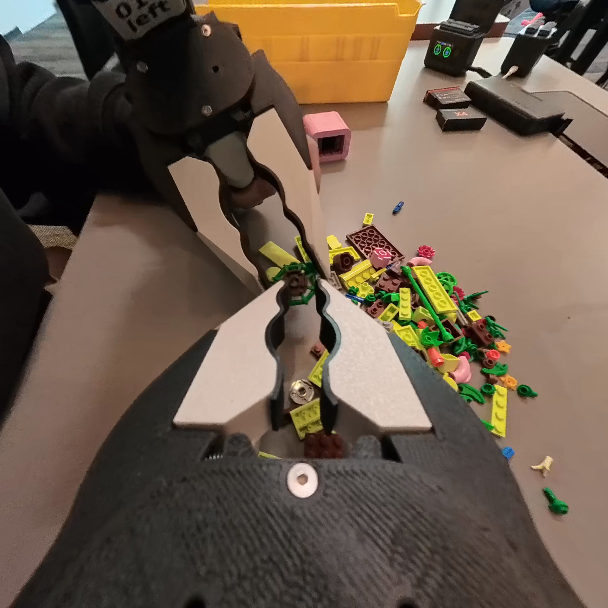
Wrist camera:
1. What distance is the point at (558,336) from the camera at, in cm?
19.5
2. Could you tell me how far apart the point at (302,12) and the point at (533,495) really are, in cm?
49.4
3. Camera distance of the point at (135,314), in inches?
8.0
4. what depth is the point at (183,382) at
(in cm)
7.4
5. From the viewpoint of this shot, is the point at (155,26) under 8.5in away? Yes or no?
yes
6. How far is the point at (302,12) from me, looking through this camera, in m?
0.300
